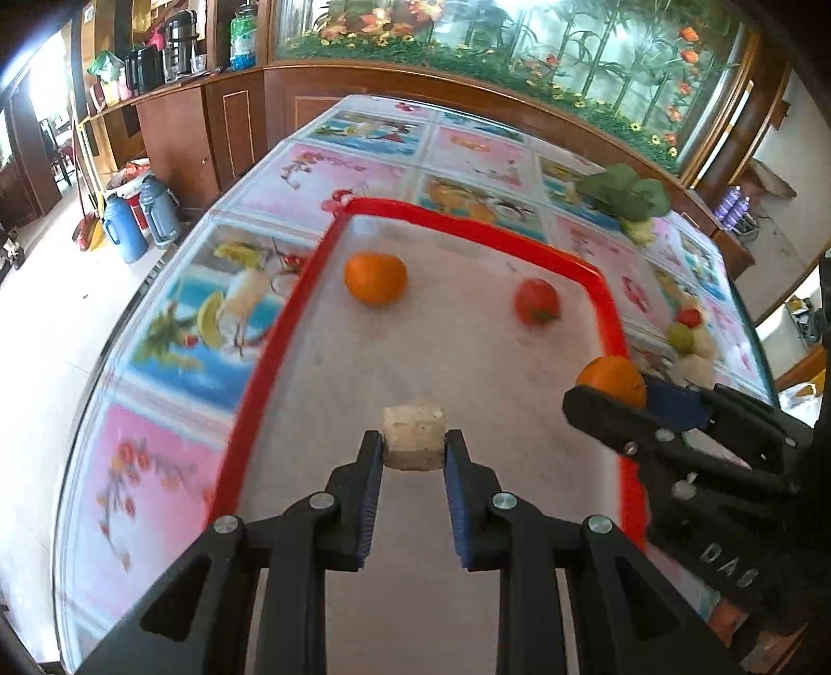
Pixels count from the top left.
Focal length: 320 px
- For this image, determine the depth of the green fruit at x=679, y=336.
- ~22.1 centimetres
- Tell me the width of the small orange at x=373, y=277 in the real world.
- ~3.5 centimetres
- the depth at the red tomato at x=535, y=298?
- ~18.2 centimetres
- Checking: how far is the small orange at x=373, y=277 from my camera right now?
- ~16.7 centimetres
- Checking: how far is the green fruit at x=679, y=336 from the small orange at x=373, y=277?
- ~27.9 centimetres
